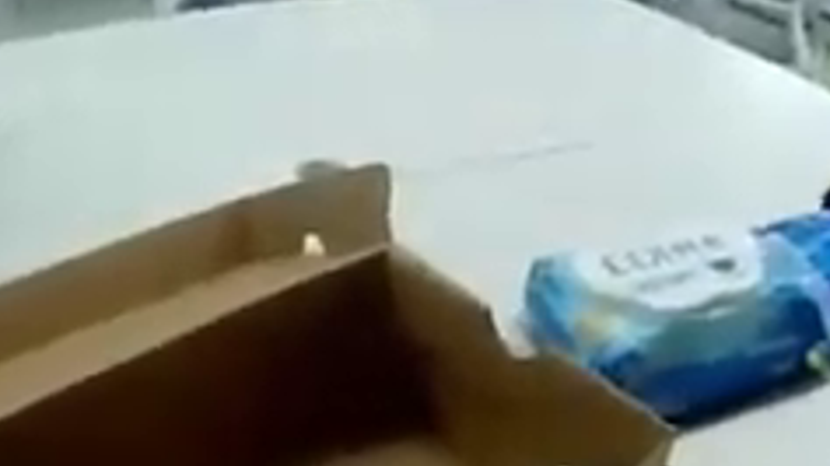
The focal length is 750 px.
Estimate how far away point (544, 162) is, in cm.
61.5
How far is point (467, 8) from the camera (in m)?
1.049
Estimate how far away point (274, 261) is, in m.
0.436
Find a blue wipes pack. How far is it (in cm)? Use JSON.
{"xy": [712, 320], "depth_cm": 35.1}
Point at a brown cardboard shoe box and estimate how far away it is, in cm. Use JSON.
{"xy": [243, 401], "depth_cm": 29.5}
